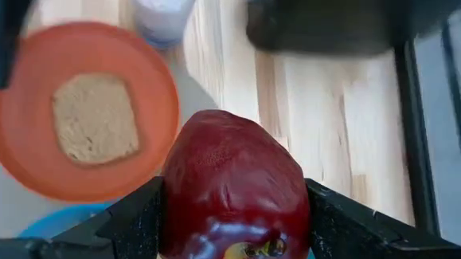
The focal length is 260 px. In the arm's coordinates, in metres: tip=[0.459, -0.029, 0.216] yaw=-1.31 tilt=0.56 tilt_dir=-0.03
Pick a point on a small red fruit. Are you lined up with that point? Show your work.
Small red fruit: at (229, 198)
Spot straight below the gripper: (235, 189)
Gap right in the picture ≈ -0.010 m
Gap up in the picture ≈ -0.003 m
Picture right, in the arm's axes = (cos(yaw), sin(yaw)) = (cos(-1.31), sin(-1.31)) = (0.258, -0.966)
Picture up, in the arm's axes = (-sin(yaw), cos(yaw)) = (0.966, 0.258)
Move = gap right · picture right + gap up · picture up = -0.010 · (0.258, -0.966) + (-0.003) · (0.966, 0.258) = (-0.005, 0.009) m
Target = tip + move = (0.459, -0.029) + (-0.005, 0.009) = (0.454, -0.020) m
Length of the move = √((-0.005)² + 0.009²) = 0.010 m
Lined up (within 0.02 m)? 0.010 < 0.02, so yes
